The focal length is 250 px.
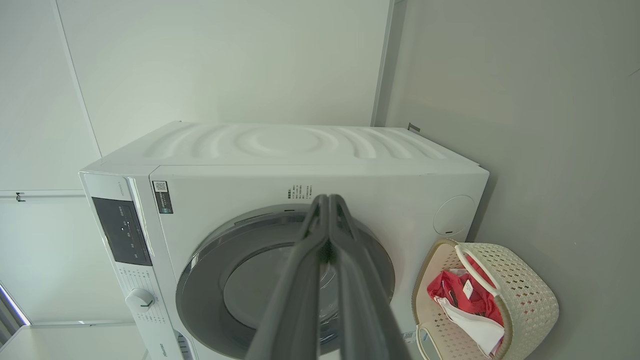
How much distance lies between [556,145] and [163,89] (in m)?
1.169

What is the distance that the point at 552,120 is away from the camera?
0.395 metres

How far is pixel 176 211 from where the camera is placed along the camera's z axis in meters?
0.472

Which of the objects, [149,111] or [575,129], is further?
[149,111]

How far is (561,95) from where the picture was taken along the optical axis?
0.380 metres

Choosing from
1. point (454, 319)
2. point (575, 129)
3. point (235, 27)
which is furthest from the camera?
point (235, 27)

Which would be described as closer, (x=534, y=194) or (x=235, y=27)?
(x=534, y=194)

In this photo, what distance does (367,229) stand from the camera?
497 millimetres

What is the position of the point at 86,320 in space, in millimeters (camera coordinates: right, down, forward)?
(-1266, 663, 1268)

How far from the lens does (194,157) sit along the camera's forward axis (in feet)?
1.732

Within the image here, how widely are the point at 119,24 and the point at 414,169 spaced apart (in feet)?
3.601

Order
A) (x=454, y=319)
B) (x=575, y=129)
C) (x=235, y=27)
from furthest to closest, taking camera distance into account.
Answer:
1. (x=235, y=27)
2. (x=454, y=319)
3. (x=575, y=129)

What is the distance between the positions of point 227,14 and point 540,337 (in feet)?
3.958

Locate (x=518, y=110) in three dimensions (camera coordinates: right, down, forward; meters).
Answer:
(0.385, -0.170, 0.458)

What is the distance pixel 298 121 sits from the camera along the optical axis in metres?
1.038

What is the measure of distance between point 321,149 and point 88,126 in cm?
97.1

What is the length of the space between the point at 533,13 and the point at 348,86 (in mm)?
642

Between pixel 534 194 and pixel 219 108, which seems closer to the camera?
pixel 534 194

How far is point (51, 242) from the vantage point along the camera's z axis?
106.2 centimetres

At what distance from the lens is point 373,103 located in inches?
40.16

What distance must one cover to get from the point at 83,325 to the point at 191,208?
4.837ft

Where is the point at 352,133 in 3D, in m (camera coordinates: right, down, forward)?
(0.096, -0.187, 0.702)

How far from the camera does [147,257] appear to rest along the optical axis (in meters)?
0.529
